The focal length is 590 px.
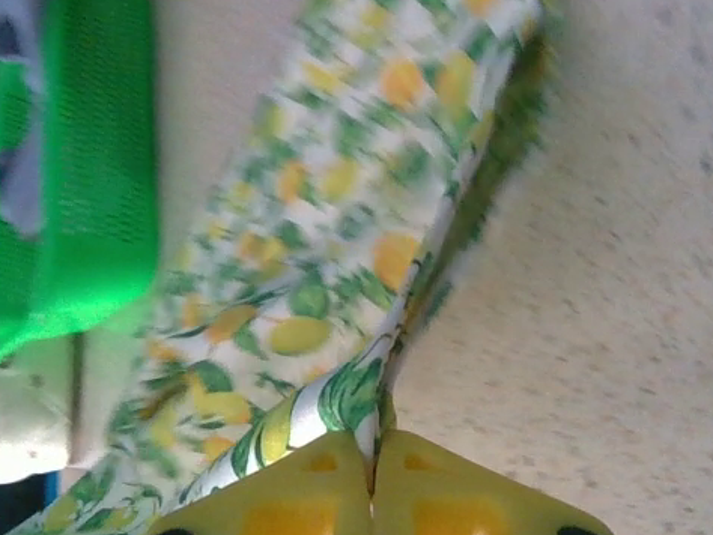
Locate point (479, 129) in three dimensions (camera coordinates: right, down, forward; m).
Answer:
(0.047, -0.053, 0.226)

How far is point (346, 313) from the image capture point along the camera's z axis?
0.28 m

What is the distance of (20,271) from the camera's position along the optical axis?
60.1 centimetres

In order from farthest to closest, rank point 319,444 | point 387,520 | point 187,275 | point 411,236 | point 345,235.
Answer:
point 187,275, point 345,235, point 411,236, point 319,444, point 387,520

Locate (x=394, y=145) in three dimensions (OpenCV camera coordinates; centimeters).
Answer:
(1.7, -5.5, 26.3)

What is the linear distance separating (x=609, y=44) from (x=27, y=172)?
0.52m

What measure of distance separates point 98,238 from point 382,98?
0.912 ft

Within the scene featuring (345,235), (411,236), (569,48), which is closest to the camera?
(569,48)

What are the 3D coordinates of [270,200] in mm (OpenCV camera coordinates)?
(-49, -38, 336)

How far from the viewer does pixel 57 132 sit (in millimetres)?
437

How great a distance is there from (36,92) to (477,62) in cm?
38.0

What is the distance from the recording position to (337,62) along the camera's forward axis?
11.58 inches

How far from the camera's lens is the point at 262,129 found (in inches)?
13.58

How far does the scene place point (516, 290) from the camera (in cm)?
22.5

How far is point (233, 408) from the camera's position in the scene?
1.077 feet

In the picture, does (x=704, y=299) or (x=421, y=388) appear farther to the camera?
(x=421, y=388)

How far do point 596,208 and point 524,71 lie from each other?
0.200 ft

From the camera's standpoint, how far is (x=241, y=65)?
1.352 ft

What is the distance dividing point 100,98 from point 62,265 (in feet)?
0.48

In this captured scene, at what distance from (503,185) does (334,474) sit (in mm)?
176

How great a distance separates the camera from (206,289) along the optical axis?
380mm

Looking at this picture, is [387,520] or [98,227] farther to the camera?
[98,227]

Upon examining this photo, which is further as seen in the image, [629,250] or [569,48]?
[569,48]
